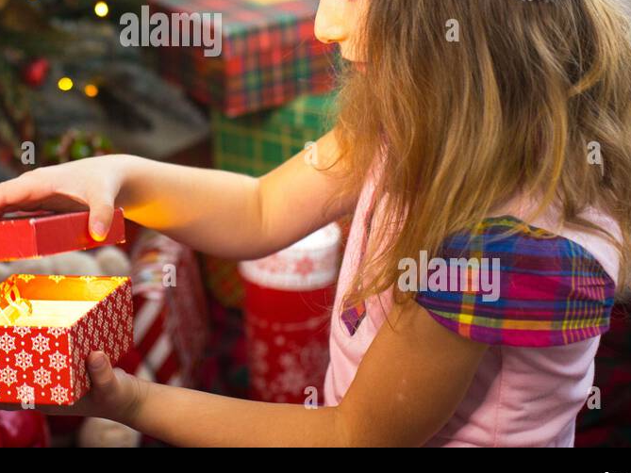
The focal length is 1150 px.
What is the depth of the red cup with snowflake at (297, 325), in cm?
160.9
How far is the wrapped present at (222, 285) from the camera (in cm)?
197.9
